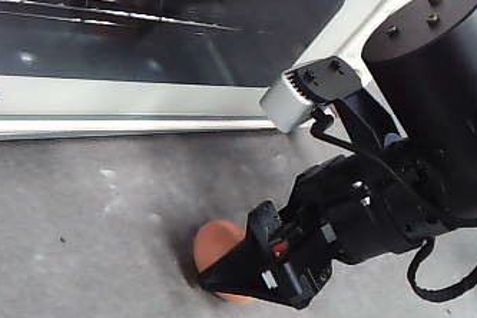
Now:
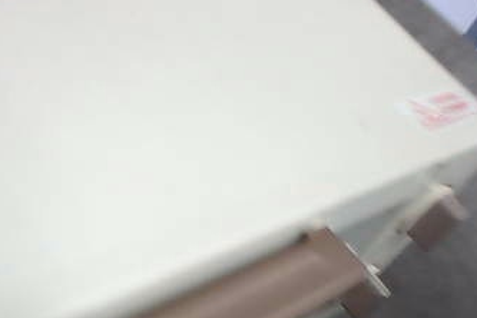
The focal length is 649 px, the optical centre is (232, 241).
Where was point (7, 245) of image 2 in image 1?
out of view
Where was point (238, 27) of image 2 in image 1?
out of view
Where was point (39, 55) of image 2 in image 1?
out of view
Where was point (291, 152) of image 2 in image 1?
out of view
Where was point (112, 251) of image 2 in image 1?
out of view
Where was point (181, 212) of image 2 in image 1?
out of view
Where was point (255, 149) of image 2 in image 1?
out of view
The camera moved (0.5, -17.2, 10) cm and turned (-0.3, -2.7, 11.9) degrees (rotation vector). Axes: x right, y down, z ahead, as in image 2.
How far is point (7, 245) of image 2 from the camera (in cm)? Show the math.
In image 1: out of view, so can't triangulate
Depth ≈ 18.1 cm
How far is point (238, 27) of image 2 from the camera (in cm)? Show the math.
In image 1: out of view, so can't triangulate
Depth ≈ 30.1 cm
